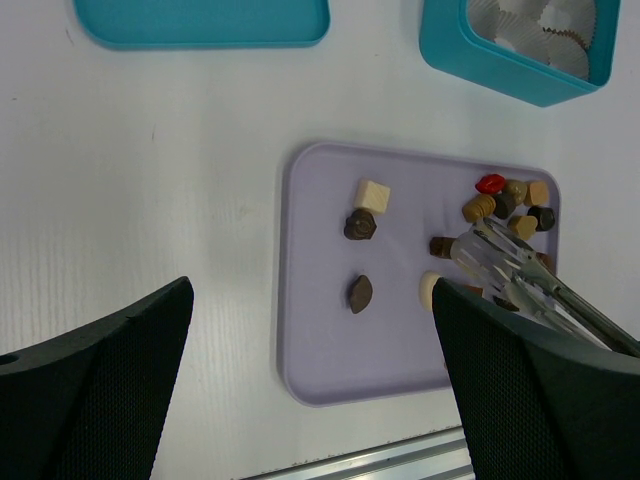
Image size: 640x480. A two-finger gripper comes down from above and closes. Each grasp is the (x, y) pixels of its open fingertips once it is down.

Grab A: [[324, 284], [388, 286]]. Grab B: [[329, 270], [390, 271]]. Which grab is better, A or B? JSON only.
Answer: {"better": "A", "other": "slips"}

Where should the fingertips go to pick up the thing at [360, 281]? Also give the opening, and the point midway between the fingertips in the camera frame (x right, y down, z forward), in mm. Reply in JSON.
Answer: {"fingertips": [[335, 292], [377, 292]], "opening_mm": 41, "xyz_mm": [31, 44, 343]}

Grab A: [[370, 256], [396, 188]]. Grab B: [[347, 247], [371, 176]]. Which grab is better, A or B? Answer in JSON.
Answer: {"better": "B", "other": "slips"}

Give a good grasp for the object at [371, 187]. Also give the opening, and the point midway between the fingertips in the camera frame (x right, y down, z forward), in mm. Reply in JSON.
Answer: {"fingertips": [[339, 202], [385, 223]], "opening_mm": 48, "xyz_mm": [37, -25, 341]}

